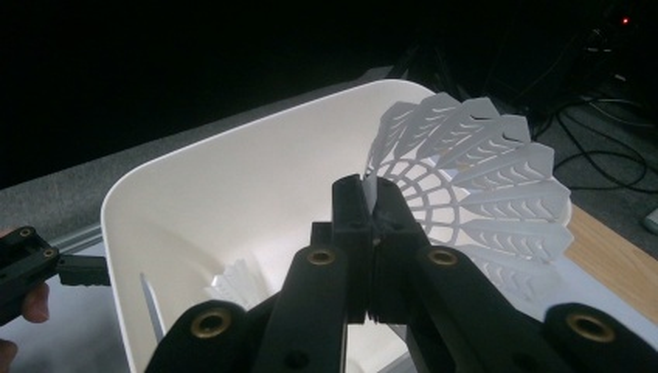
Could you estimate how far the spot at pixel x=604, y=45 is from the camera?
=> ~1383 millimeters
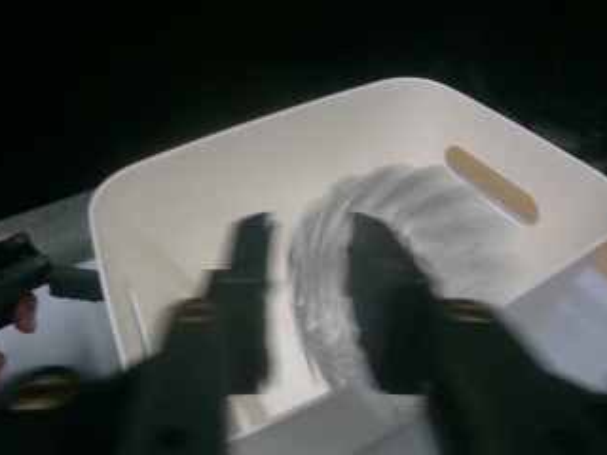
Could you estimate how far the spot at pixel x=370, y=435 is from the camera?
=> ~251 millimeters
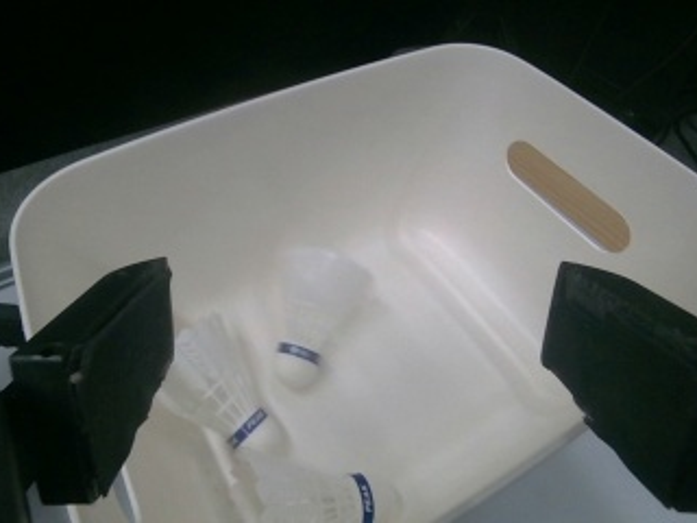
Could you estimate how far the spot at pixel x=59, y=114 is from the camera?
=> ~1098 millimeters
